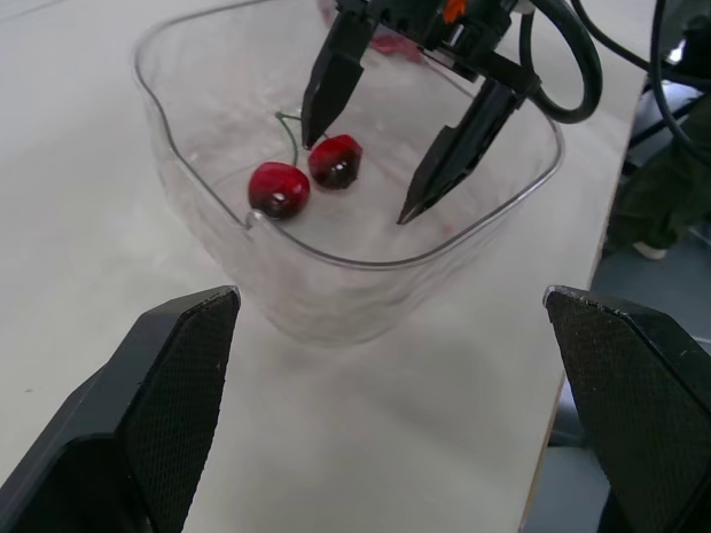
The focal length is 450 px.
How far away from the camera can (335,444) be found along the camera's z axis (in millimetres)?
169

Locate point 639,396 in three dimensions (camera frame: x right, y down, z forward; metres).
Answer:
(0.045, 0.020, 0.071)

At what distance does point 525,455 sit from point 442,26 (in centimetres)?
17.0

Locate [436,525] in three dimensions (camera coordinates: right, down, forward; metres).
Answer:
(0.029, 0.092, 0.160)

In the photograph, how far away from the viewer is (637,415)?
71 millimetres

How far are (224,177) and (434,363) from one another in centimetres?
14.3

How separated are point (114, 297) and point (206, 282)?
38 millimetres

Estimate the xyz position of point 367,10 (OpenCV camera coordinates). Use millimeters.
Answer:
(5, -107, 187)

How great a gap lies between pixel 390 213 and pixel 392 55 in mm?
158

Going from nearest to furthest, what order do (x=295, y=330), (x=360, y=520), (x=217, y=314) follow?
1. (x=217, y=314)
2. (x=360, y=520)
3. (x=295, y=330)

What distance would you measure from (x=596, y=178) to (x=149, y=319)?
309 millimetres

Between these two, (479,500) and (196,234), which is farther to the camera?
(196,234)

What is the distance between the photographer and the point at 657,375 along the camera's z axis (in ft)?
0.22

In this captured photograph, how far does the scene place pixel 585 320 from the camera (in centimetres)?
8.9

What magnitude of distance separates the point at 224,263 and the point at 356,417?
0.09m

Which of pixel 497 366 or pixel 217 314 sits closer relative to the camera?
pixel 217 314

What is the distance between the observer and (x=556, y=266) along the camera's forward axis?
0.808 ft

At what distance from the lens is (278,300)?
0.661 feet

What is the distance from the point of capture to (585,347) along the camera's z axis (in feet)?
0.29

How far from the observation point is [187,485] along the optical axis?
0.237ft

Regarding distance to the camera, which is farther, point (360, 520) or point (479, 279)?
point (479, 279)

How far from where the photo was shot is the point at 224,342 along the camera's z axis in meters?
0.09

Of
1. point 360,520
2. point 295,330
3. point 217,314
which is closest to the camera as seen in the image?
point 217,314
